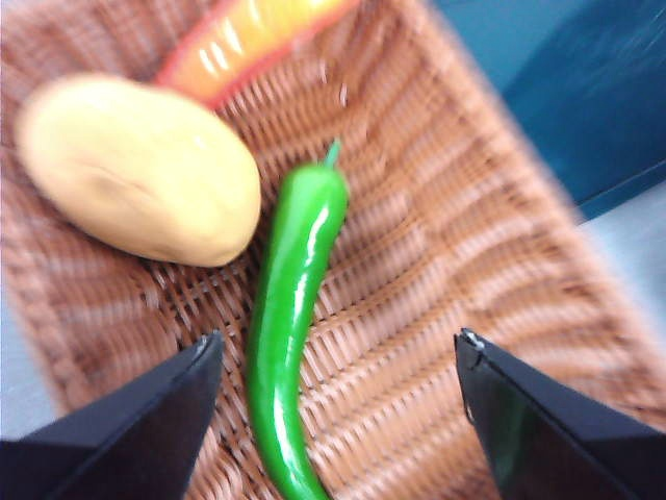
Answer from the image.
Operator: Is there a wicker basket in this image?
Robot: yes
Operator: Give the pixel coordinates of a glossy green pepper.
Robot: (x=292, y=314)
